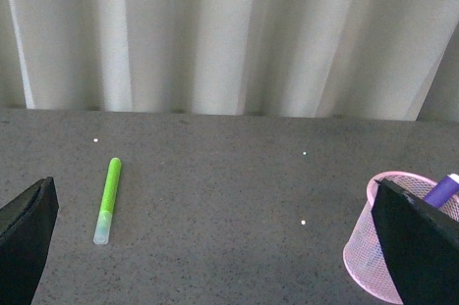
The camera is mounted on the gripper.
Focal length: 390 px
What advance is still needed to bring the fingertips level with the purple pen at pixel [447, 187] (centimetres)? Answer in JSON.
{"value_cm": 17.2}
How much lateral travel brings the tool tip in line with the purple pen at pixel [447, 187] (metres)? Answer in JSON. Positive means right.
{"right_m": 0.219}
